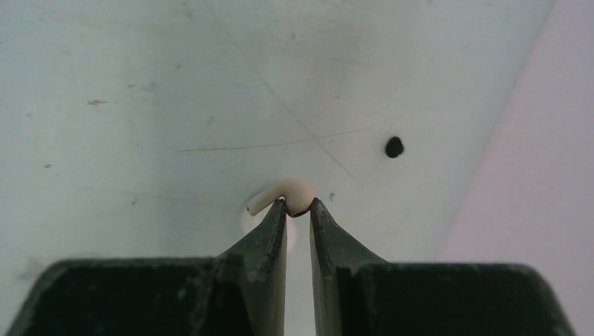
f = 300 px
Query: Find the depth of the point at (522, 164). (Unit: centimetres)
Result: 55.4 centimetres.
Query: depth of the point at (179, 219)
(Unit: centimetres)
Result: 19.5 centimetres.
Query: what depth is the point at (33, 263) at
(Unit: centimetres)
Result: 14.9 centimetres.
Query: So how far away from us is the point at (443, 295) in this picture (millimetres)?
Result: 32 millimetres.
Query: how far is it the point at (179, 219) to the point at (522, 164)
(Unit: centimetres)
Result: 61.1 centimetres.
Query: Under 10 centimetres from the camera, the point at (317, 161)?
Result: Nope.
